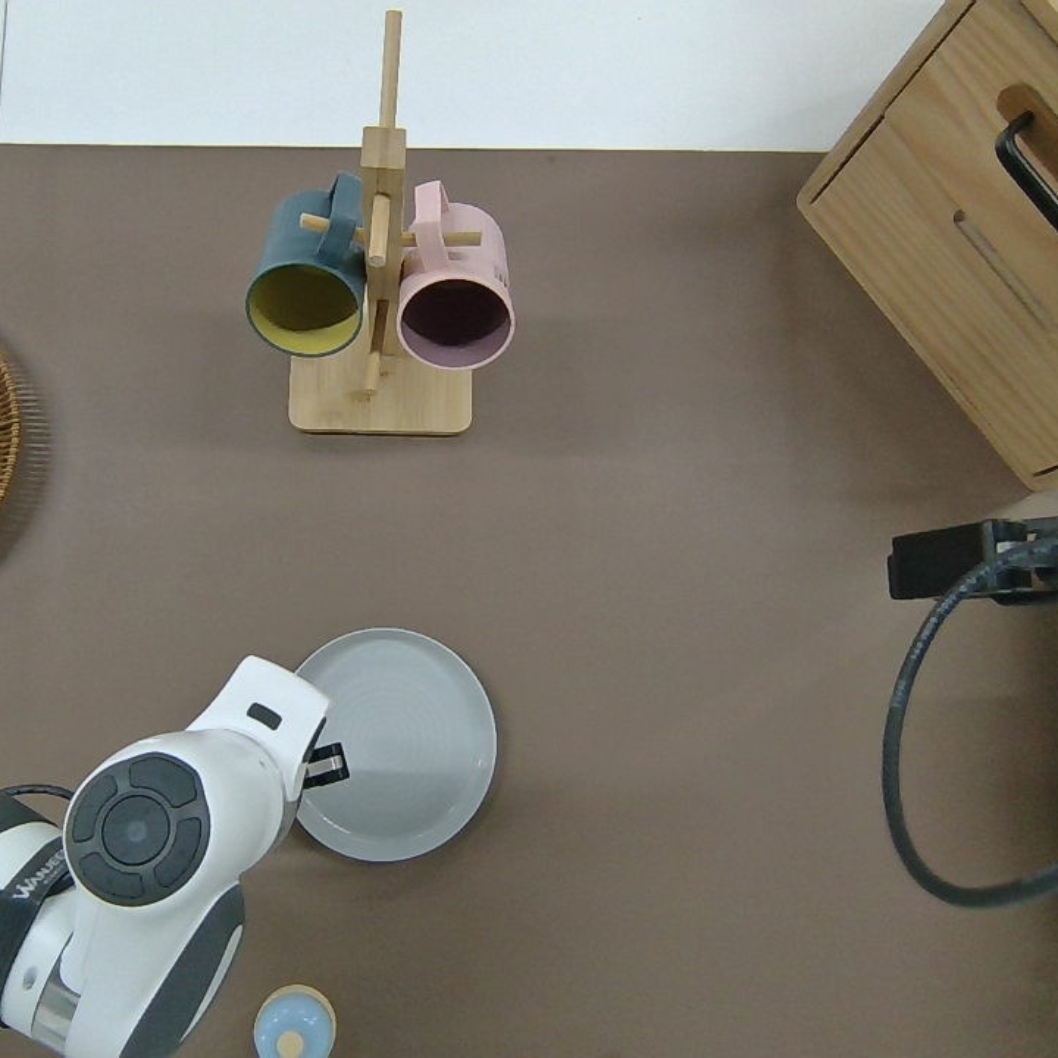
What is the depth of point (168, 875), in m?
0.476
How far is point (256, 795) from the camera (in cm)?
54.9
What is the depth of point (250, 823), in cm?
53.2
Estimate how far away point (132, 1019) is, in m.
0.498
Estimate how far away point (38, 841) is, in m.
0.544
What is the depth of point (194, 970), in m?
0.512
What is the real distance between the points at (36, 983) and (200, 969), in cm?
7.9
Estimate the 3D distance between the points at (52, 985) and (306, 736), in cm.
19.5
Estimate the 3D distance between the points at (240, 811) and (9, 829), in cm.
13.2
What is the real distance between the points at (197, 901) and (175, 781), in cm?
6.3
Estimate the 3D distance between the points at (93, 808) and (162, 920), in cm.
6.2
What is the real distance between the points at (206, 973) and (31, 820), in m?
0.131
